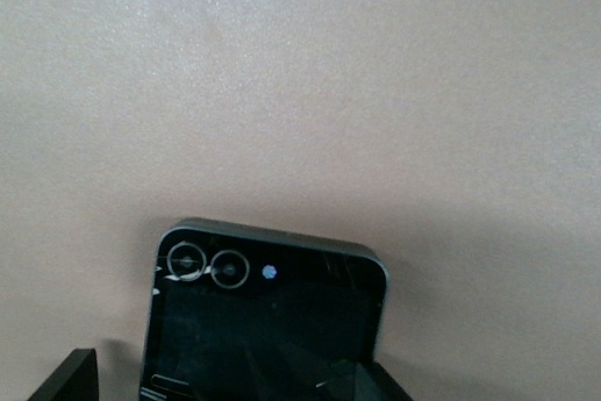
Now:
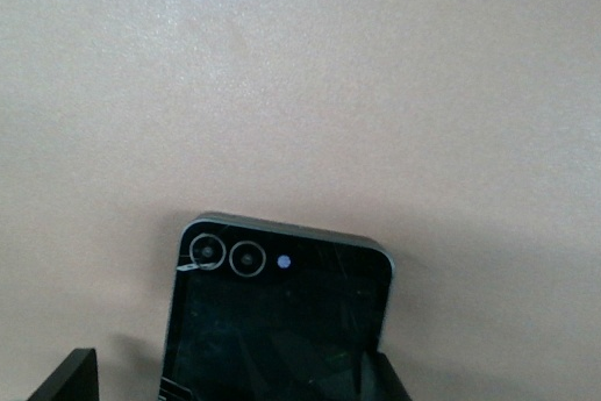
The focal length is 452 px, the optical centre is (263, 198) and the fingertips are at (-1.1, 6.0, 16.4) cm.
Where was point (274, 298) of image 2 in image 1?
[259, 310]
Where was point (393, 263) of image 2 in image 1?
[387, 271]
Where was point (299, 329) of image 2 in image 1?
[285, 341]
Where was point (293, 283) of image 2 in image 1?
[279, 294]
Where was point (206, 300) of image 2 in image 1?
[186, 311]
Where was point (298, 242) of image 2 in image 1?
[284, 251]
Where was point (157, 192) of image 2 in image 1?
[131, 196]
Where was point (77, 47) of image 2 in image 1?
[41, 42]
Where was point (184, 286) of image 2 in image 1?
[163, 297]
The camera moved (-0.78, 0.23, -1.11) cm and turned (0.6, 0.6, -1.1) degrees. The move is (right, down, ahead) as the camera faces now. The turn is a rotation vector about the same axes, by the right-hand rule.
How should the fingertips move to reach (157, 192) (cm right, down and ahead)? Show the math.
In image 1: (131, 196)
Lens distortion: small
With the camera's turn undone = (131, 196) rotated by (-0.6, -0.6, 1.1) degrees = (126, 198)
Shift in x = 126 - 157 = -31 px
Pixels from centre = 126 - 263 = -137 px
Depth = (focal length * move right - pixels from centre * move ahead) / shift = (452 * (-0.78) - (-137) * (-1.11)) / (-31) = (-352.56 - 152.07) / (-31) = -504.63 / (-31) = 16.3 cm
Right of the camera = (x - centre x) * depth / focal length = (157 - 263) * 16.3 / 452 = -3.8 cm
Down from the camera = (y - centre y) * depth / focal length = (192 - 198) * 16.3 / 452 = -0.2 cm
Offset = (right, down, depth) - fingertips = (-3.8, -0.2, 16.3) - (-1.1, 6.0, 16.4) = (-2.7, -6.2, -0.1) cm
If I closed now, would that point be between the fingertips? no
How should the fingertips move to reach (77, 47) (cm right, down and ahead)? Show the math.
In image 1: (41, 42)
Lens distortion: small
With the camera's turn undone = (41, 42) rotated by (-0.6, -0.6, 1.1) degrees = (39, 42)
Shift in x = 39 - 77 = -38 px
Pixels from centre = 39 - 263 = -224 px
Depth = (focal length * move right - pixels from centre * move ahead) / shift = (452 * (-0.78) - (-224) * (-1.11)) / (-38) = (-352.56 - 248.64) / (-38) = -601.2 / (-38) = 15.8 cm
Right of the camera = (x - centre x) * depth / focal length = (77 - 263) * 15.8 / 452 = -6.5 cm
Down from the camera = (y - centre y) * depth / focal length = (47 - 198) * 15.8 / 452 = -5.3 cm
Offset = (right, down, depth) - fingertips = (-6.5, -5.3, 15.8) - (-1.1, 6.0, 16.4) = (-5.4, -11.3, -0.6) cm
If I closed now, would that point be between the fingertips? no
